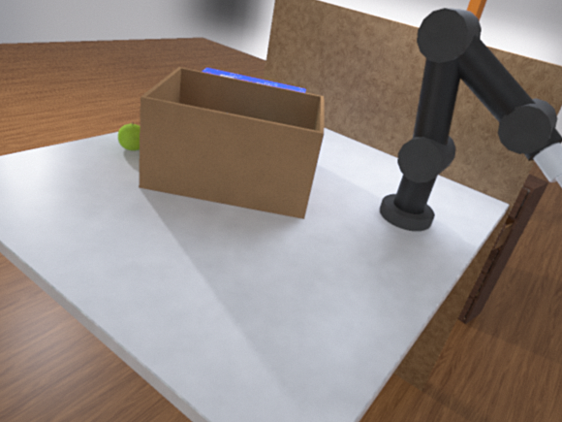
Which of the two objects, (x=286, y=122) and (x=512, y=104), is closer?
(x=512, y=104)

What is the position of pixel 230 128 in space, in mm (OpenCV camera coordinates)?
(-111, -180, 996)

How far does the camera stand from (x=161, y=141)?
1024 millimetres

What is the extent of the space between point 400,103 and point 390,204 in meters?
0.484

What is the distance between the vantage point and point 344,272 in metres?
0.936

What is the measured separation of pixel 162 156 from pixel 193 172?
77mm

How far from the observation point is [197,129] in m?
1.003

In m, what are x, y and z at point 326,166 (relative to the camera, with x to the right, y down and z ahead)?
(0.138, -0.137, 1.392)

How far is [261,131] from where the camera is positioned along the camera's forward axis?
3.260 feet

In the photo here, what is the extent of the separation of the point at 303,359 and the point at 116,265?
0.380m

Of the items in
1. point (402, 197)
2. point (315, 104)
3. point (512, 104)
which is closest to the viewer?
point (512, 104)

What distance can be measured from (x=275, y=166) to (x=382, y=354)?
47.5 cm

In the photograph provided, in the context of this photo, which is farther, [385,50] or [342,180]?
[385,50]

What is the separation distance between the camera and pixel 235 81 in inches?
48.65

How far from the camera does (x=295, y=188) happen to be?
1055 mm

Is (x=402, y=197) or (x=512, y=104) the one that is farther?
(x=402, y=197)

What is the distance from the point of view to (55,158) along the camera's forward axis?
3.738ft

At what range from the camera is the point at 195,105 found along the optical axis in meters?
1.278

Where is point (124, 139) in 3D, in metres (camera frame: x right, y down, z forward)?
(-0.411, -0.188, 1.208)

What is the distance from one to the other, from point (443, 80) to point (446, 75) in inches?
0.45

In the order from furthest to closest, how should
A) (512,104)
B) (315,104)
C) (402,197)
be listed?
(315,104), (402,197), (512,104)

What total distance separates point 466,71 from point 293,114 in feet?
1.545

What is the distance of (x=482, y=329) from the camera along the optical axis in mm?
2205
